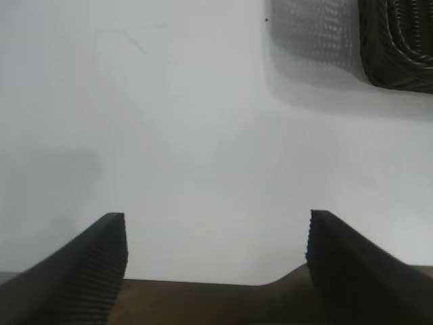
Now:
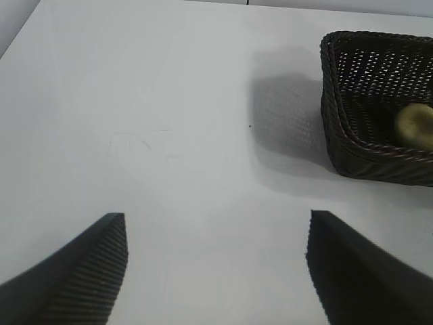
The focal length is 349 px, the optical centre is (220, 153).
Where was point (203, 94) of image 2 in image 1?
out of view
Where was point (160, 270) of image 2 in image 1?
[163, 201]
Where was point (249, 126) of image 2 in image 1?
[266, 19]
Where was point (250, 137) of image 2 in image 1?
[266, 35]
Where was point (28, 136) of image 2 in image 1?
out of view
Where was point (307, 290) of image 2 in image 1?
hidden
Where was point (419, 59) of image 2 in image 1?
out of view
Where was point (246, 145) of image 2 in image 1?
[261, 47]
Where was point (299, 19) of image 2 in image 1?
out of view
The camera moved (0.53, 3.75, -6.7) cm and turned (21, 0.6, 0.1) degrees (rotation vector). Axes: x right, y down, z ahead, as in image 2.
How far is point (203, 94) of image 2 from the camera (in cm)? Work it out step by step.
Same point in image 1: out of view, so can't triangulate
Estimated depth ≈ 50.3 cm
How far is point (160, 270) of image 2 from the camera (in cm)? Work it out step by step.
Same point in image 1: (163, 201)
Lens distortion: small
Corrected for the turn = (163, 201) rotated by (-21, -0.6, -0.1) degrees = (152, 345)
Parallax in y = 345 − 270 = 75 px
Pixels from centre = 345 − 153 = 192 px
Depth = (focal length × move down − pixels from centre × move ahead) ÷ parallax = (349 × 3.75 − 192 × (-6.7)) ÷ 75 = (1308.75 − (-1286.4)) ÷ 75 = 2595.15 ÷ 75 = 34.6 cm
